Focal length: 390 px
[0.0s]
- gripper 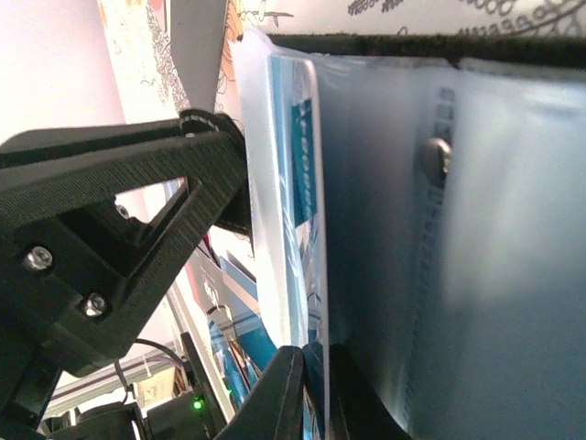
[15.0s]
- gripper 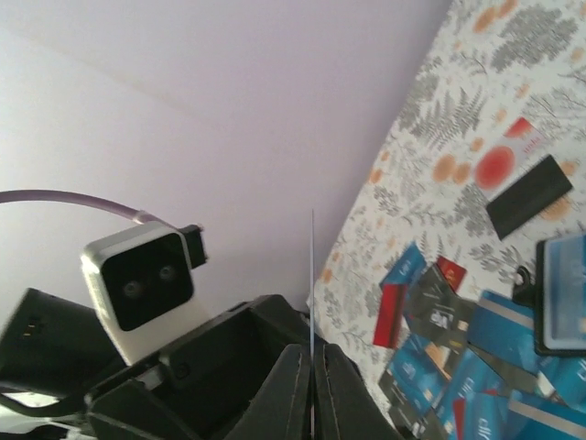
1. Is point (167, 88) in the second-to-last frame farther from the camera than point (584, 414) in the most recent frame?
No
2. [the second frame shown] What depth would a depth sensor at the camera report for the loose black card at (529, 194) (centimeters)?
38.6 cm
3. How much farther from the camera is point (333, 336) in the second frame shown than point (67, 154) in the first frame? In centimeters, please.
50.9 cm
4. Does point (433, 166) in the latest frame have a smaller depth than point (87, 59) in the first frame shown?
No
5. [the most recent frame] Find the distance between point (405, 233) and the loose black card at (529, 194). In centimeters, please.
19.5 cm
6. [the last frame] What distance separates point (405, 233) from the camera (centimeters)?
55.9 cm
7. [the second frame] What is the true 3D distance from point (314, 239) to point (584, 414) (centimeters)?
54.6 cm
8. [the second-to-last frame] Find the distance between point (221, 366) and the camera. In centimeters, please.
31.7 cm
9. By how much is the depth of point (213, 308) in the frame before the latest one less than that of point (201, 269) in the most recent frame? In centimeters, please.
47.9 cm
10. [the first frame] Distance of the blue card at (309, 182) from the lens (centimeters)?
7.9 cm
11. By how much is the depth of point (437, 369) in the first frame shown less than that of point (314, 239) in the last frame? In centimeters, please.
70.6 cm
